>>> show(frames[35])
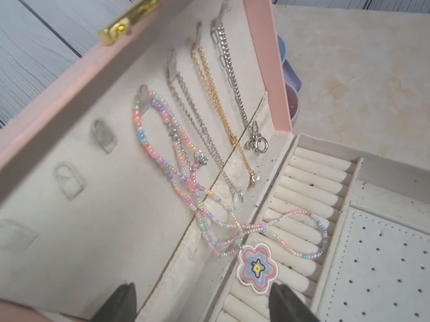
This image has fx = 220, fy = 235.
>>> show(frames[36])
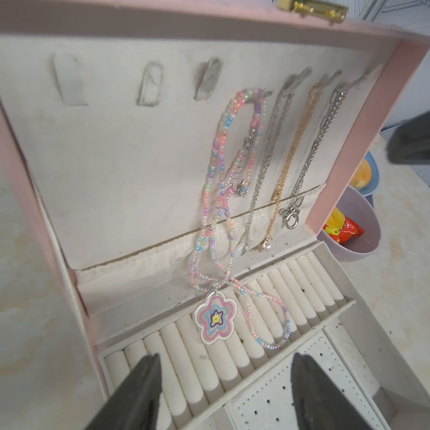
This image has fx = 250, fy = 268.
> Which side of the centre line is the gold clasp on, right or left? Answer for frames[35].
left
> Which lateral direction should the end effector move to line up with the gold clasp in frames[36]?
right
